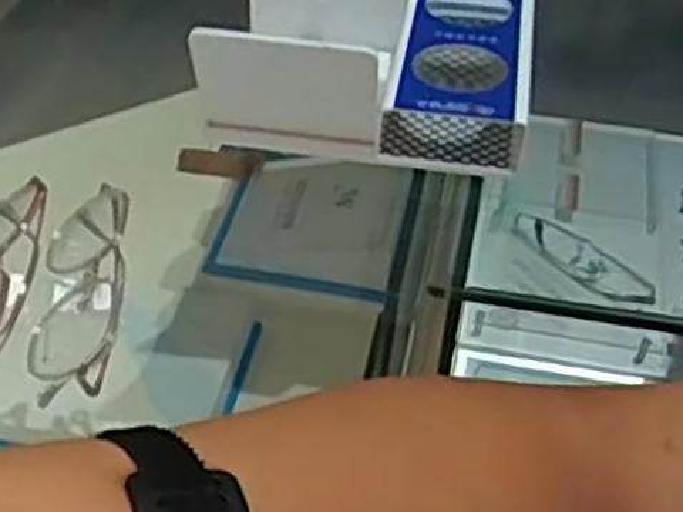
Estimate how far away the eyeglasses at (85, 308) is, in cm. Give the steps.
Opposite edges: (104, 182), (60, 392)
Physical span ~ 10.6 cm
Apparent span = sqrt((104 - 60)**2 + (392 - 182)**2) = 215 px
Focal length ~ 1010 px
Depth = focal length * physical span / apparent span = 1010 * 10.6 / 215 = 49.8 cm
